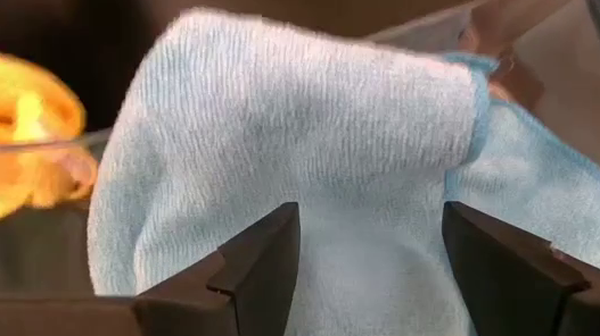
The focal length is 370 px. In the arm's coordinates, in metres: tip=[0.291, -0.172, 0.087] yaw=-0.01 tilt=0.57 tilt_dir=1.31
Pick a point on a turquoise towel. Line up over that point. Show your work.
Turquoise towel: at (311, 148)
Where the gripper would land: (371, 225)
Offset right in the image ≈ -0.019 m
Offset up in the image ≈ 0.021 m
Image right, in the arm's axes = (cos(yaw), sin(yaw)) = (cos(-0.01), sin(-0.01)) = (1.000, -0.010)
Image up, in the arm's axes = (-sin(yaw), cos(yaw)) = (0.010, 1.000)
Move = offset right * image right + offset up * image up = -0.019 * (1.000, -0.010) + 0.021 * (0.010, 1.000) = (-0.019, 0.021) m
Target = tip + move = (0.291, -0.172) + (-0.019, 0.021) = (0.272, -0.151) m
Length of the move = sqrt((-0.019)^2 + 0.021^2) = 0.028 m
Already lined up (within 0.02 m)? 0.028 >= 0.02, so no
